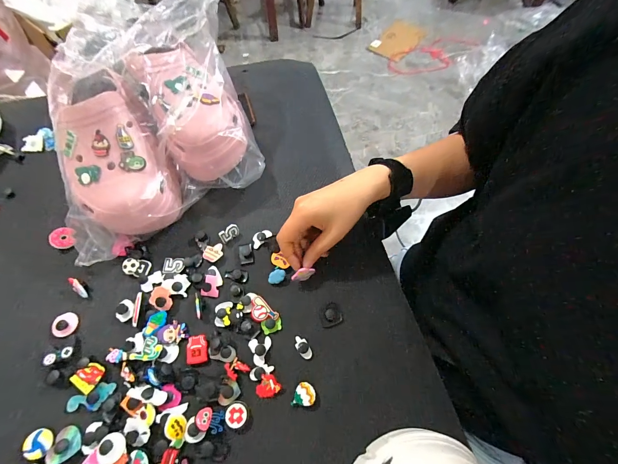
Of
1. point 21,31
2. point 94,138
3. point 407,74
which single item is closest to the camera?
point 94,138

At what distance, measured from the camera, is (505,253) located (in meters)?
0.379

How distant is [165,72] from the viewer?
13.44 inches

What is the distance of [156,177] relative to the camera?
0.334m

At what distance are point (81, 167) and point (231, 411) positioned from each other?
0.314m

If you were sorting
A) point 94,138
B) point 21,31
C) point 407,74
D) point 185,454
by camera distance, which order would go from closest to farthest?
point 185,454, point 94,138, point 21,31, point 407,74

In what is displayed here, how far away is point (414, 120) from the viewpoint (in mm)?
1574

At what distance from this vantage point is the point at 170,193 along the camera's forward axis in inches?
13.79

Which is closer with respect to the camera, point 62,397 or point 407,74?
point 62,397

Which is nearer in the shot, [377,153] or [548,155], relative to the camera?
[548,155]

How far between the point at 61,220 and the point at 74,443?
0.268 metres

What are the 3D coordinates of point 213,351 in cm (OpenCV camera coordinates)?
(-10.4, 13.0, 30.7)

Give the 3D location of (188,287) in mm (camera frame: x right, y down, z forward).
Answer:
(-146, 68, 340)

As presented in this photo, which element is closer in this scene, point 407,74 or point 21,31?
point 21,31

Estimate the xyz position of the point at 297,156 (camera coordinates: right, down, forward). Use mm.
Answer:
(-18, -118, 439)

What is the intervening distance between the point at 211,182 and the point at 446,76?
1.960 meters

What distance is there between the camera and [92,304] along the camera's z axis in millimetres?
333

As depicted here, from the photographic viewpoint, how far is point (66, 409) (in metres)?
0.287

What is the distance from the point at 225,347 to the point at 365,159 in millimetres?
1332

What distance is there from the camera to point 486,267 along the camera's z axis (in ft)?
1.264

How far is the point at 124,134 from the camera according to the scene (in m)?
0.322

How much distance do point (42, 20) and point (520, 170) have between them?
1.898 meters

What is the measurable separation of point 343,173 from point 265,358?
0.276 meters
